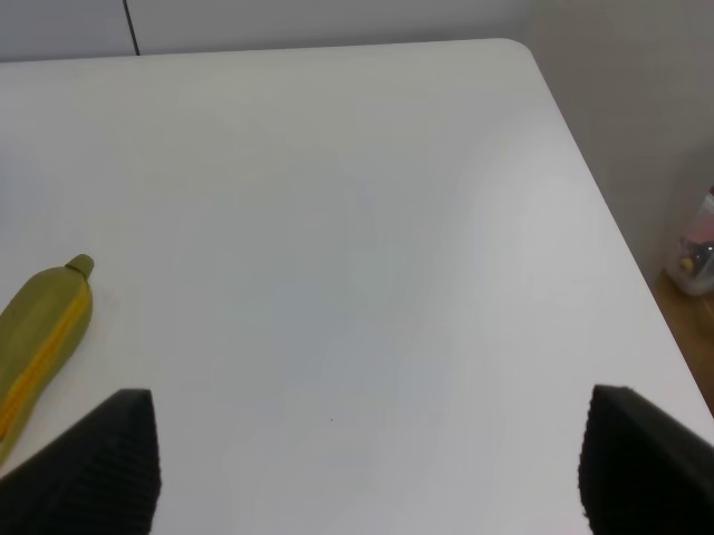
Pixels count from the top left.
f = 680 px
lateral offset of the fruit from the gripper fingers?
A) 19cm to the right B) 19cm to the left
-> B) 19cm to the left
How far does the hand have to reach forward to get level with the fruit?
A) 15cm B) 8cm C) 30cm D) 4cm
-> C) 30cm
